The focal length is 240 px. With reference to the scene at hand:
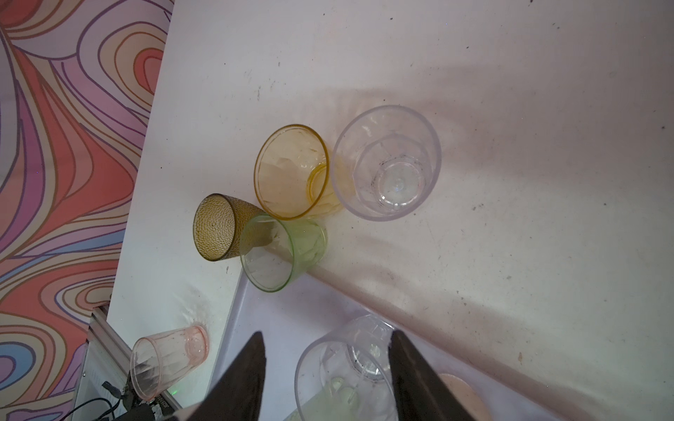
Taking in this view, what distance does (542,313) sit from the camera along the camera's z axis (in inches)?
7.83

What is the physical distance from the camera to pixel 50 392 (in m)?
0.536

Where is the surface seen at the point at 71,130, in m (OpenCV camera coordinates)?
(-0.488, -0.143, 0.450)

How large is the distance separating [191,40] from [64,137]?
0.294m

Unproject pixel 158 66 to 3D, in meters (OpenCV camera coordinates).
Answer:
(-0.380, -0.306, 0.537)

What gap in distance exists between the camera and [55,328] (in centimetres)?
51.1

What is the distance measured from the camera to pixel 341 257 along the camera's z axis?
0.932 feet

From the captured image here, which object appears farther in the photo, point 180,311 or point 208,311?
point 180,311

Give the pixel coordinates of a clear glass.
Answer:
(347, 368)

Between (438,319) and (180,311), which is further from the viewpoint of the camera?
(180,311)

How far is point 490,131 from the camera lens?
22.8cm

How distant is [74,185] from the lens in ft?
1.552

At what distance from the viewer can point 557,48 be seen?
212mm

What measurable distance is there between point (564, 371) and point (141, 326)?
0.614 meters

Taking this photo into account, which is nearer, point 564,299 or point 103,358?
point 564,299

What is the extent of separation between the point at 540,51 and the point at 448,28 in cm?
8.9

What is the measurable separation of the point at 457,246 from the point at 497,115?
0.409 ft

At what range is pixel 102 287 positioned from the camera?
1.843 feet
